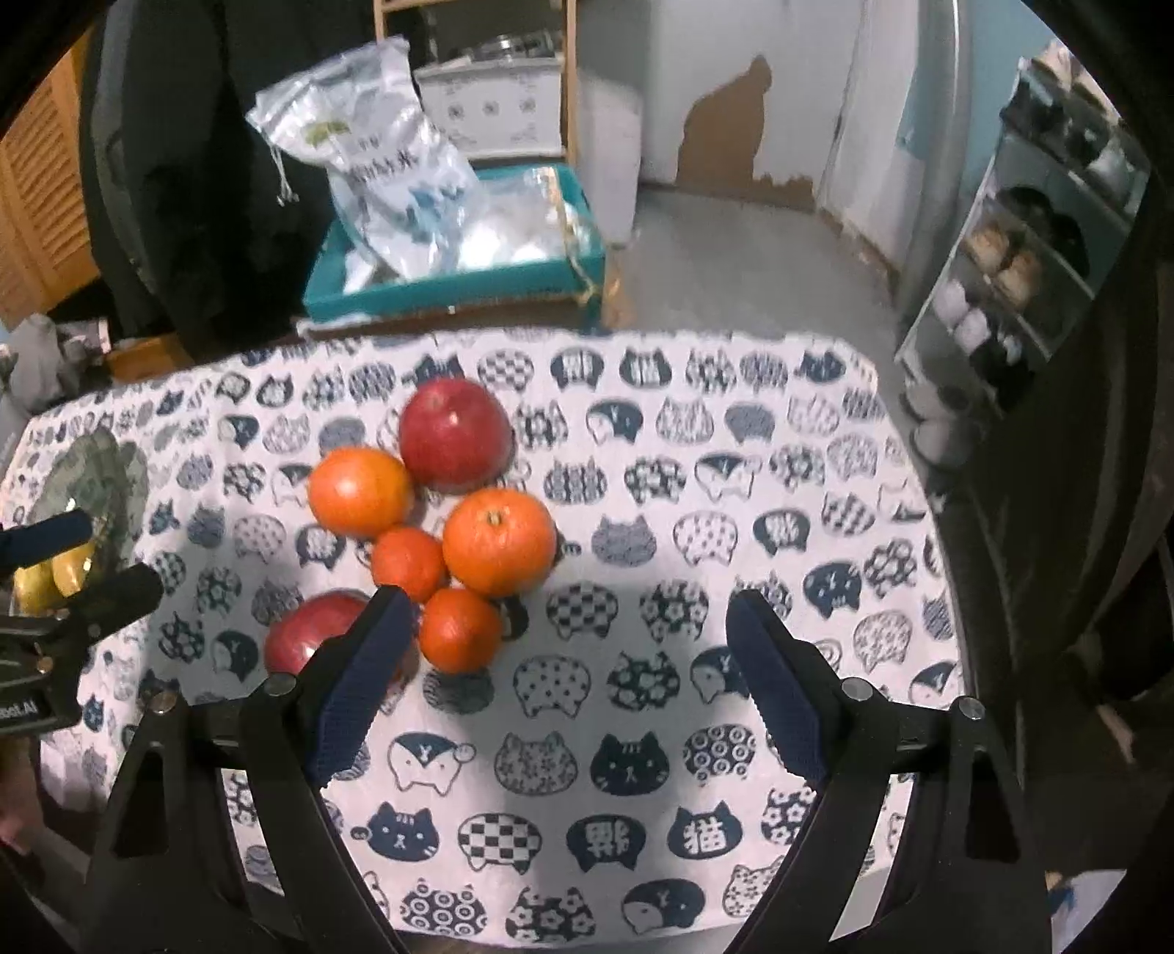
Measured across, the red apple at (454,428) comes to 2.7 inches.
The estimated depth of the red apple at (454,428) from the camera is 9.8 inches.
